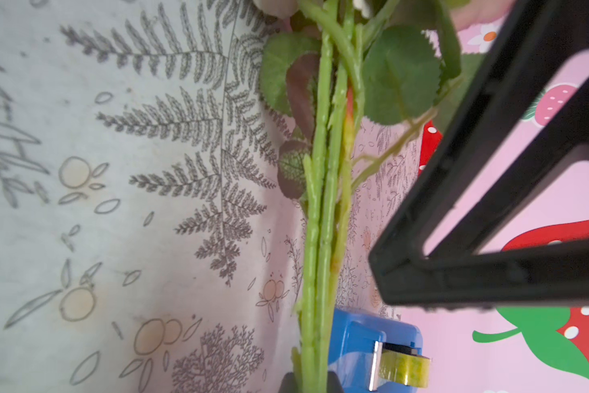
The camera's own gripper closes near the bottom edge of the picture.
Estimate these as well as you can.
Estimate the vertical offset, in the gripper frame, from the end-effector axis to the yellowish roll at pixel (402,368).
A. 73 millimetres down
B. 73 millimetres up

A

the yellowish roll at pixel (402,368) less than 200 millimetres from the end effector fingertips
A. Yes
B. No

A

